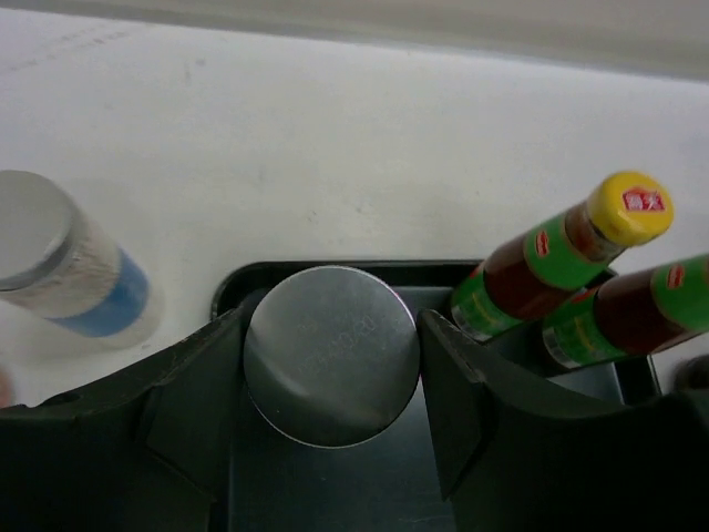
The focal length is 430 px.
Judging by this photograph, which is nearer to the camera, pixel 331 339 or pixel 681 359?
pixel 331 339

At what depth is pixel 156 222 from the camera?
362 millimetres

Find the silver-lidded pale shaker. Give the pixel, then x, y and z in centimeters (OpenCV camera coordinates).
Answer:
[330, 353], at (-0.5, 2.6, 14.0)

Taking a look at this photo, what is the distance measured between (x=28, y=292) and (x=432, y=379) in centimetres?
18.9

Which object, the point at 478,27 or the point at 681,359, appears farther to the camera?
the point at 478,27

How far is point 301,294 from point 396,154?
29.6 cm

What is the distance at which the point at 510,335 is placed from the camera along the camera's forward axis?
359mm

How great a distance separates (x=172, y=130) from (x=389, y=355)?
347 millimetres

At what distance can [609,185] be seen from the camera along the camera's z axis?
0.188 m

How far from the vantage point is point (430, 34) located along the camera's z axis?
0.479 metres

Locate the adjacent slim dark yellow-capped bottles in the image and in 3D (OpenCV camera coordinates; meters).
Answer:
[554,261], at (0.108, -0.006, 0.224)

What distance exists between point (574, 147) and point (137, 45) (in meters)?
0.451

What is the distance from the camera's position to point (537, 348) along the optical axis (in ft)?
1.156

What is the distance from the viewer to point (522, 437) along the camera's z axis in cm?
6.3

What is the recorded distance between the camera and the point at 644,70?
1.611 ft

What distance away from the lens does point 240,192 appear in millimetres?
380

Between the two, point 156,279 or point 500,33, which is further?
point 500,33

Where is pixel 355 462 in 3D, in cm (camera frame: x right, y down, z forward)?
(0.6, 13.8, 31.3)

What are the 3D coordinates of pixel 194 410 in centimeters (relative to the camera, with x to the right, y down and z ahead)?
(-3.5, 3.2, 9.8)
